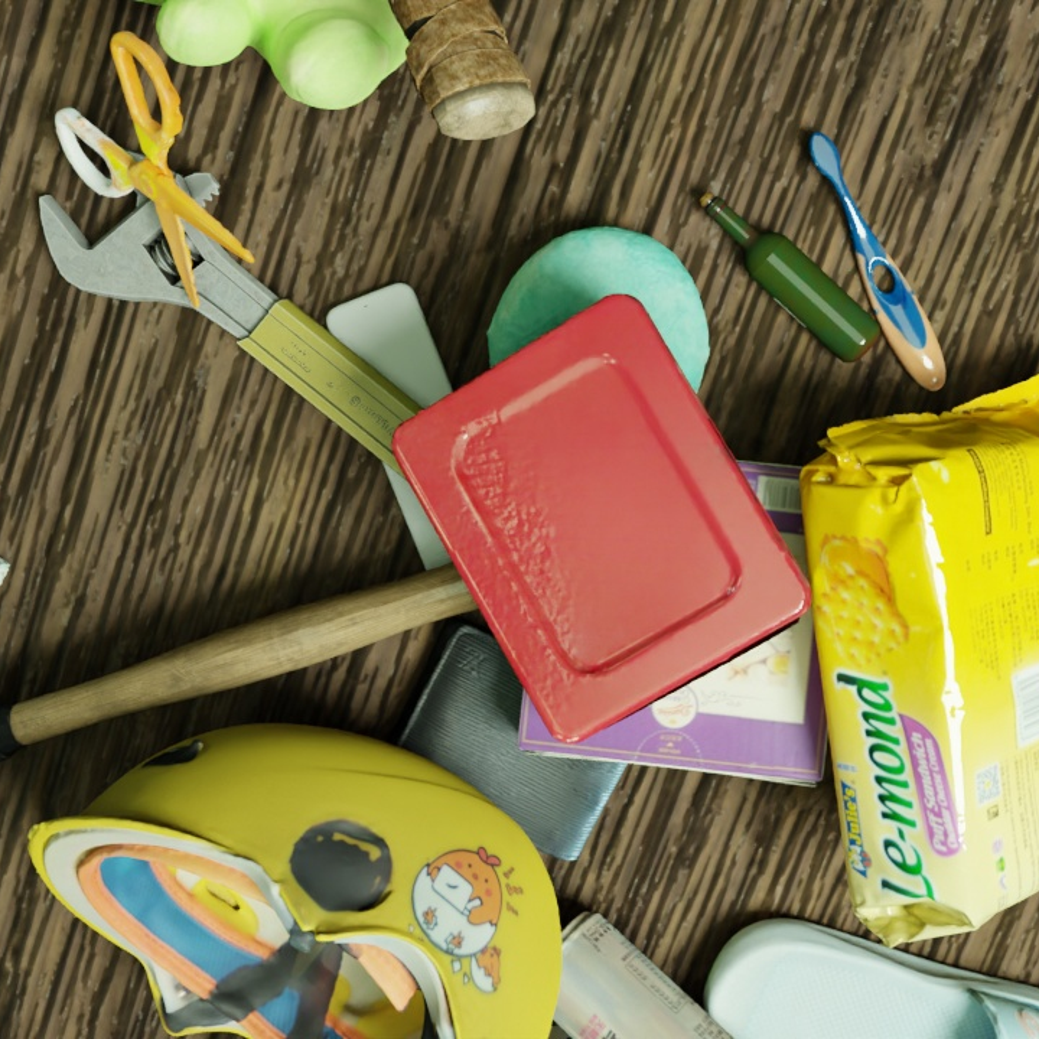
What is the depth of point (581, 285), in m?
0.611
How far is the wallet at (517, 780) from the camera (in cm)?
66.3
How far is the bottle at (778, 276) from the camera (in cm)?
62.4
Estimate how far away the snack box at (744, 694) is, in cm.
62.8
